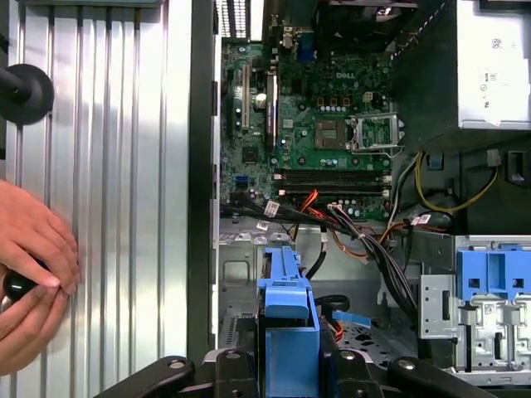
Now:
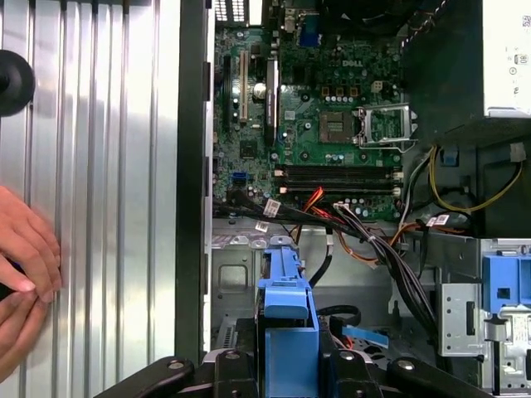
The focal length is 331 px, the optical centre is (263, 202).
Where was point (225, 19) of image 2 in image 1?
[228, 35]
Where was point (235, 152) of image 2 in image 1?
[237, 158]
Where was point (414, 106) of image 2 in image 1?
[401, 115]
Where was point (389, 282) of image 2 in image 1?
[378, 276]
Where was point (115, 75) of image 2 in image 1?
[127, 87]
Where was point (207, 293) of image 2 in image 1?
[215, 283]
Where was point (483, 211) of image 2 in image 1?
[465, 211]
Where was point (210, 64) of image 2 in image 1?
[217, 79]
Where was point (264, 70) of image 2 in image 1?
[264, 83]
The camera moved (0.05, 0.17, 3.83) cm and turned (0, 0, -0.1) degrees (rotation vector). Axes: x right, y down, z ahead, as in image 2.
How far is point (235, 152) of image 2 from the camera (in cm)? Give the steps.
Same point in image 1: (237, 158)
Lens distortion: small
With the camera's turn undone = (237, 158) rotated by (0, 0, 0.1) degrees = (237, 158)
Shift in y = 158 - 152 = 6 px, too small to triangulate
Estimated depth ~ 41.2 cm
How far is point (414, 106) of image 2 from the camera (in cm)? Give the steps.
Same point in image 1: (401, 115)
Lens distortion: small
With the camera's turn undone = (401, 115) rotated by (0, 0, 0.1) degrees = (401, 115)
Shift in x = 401 - 414 = -13 px
Pixels from centre = 401 - 263 = 138 px
Depth = (focal length * move right - pixels from centre * move ahead) / shift = (331 * 0.05 - 138 * 3.83) / (-13) = (16.55 - 528.54) / (-13) = -511.99 / (-13) = 39.4 cm
